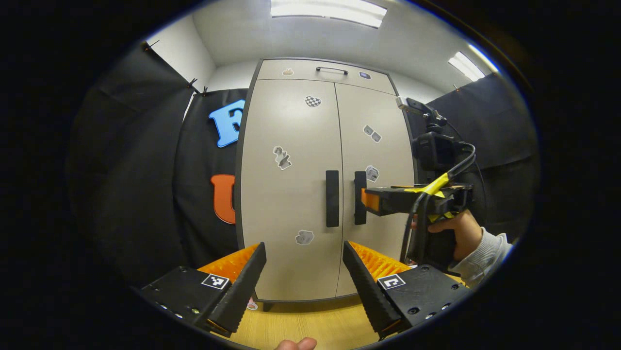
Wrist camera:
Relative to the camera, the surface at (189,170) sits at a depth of 651 mm.
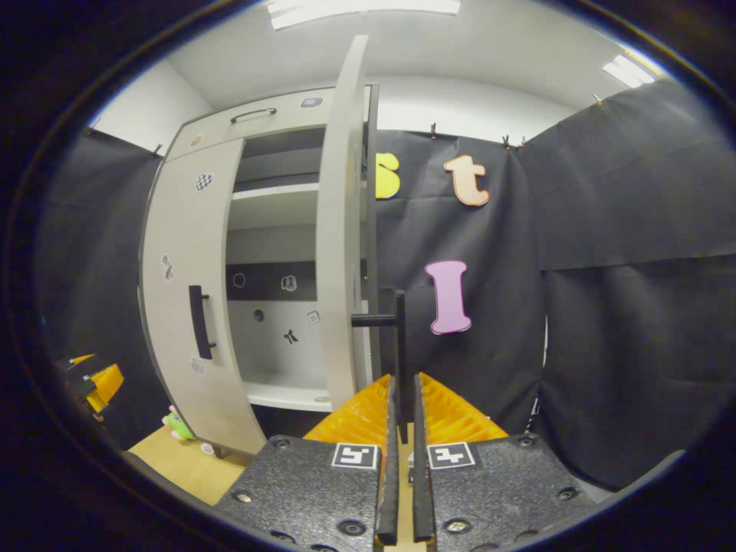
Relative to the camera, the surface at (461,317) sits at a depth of 850 mm.
